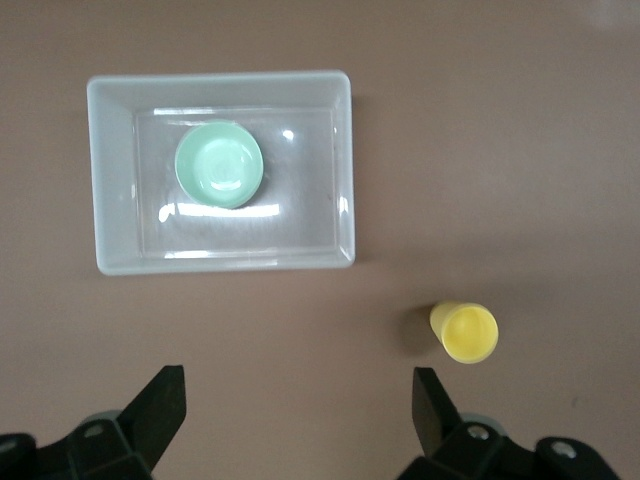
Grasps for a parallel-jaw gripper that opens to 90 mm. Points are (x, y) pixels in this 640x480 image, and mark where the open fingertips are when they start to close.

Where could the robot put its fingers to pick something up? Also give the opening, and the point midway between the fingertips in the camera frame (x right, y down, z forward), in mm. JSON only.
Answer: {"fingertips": [[441, 352], [476, 300]], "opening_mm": 90, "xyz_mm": [195, 118, 554]}

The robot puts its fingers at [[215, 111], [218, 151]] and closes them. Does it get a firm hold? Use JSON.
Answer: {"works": false, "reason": "blocked"}

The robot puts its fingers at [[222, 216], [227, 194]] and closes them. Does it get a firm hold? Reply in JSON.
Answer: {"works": true}

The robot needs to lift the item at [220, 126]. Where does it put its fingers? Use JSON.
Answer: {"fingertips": [[238, 159], [276, 155]]}

